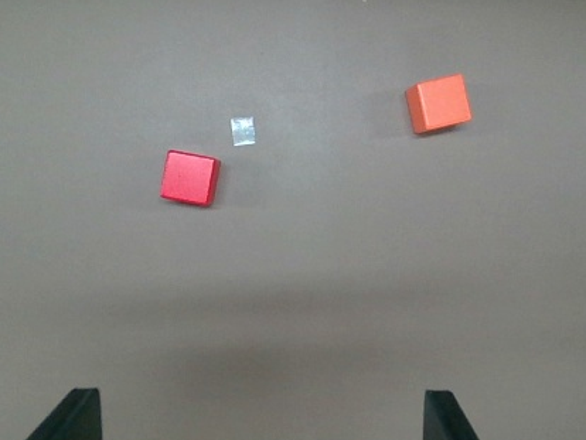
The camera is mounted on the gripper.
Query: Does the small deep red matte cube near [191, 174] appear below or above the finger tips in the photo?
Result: above
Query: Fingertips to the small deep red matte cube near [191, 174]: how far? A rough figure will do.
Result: 41 cm
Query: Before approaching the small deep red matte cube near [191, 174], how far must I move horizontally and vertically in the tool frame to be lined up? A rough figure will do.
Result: left: 10 cm, up: 5 cm
